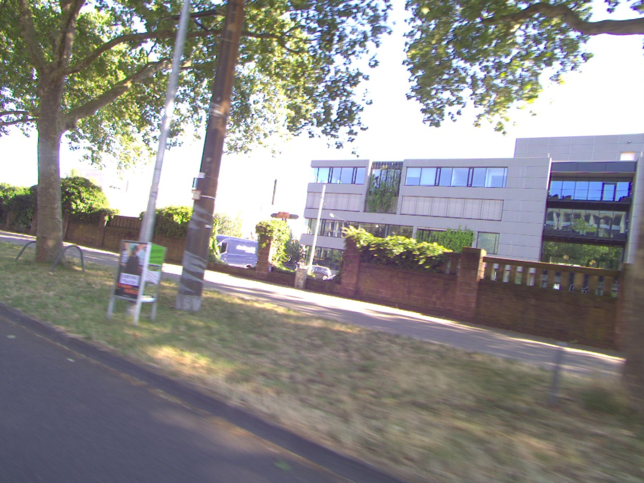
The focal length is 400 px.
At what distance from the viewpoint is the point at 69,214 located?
2877cm

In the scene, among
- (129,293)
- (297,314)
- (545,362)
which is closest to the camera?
(129,293)

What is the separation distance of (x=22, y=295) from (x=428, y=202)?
47633mm

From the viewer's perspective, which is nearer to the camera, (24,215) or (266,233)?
(266,233)

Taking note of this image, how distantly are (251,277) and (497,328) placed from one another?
36.4 feet

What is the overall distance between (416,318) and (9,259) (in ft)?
42.6

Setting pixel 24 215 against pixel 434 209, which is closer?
pixel 24 215

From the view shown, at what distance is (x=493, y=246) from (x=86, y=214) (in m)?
40.4

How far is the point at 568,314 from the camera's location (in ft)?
40.2

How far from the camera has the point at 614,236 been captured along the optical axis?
4229cm

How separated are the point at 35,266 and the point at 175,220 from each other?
36.6 ft

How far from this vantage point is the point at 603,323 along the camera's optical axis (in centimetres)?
1178

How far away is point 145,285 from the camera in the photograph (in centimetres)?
619

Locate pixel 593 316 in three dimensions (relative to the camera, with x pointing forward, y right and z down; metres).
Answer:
(11.95, 8.28, 2.20)

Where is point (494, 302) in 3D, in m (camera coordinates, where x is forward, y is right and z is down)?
(13.45, 5.92, 2.02)

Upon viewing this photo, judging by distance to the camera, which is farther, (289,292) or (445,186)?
(445,186)

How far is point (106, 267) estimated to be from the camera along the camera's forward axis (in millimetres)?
14719

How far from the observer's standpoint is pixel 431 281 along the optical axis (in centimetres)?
1463

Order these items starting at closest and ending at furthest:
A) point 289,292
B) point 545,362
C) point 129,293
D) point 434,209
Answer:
1. point 129,293
2. point 545,362
3. point 289,292
4. point 434,209

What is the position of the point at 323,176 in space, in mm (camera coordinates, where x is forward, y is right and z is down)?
(59547, 315, -9321)

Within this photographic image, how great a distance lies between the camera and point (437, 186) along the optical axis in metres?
49.8

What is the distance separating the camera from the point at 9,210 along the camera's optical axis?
3384cm

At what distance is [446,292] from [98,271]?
38.2 ft
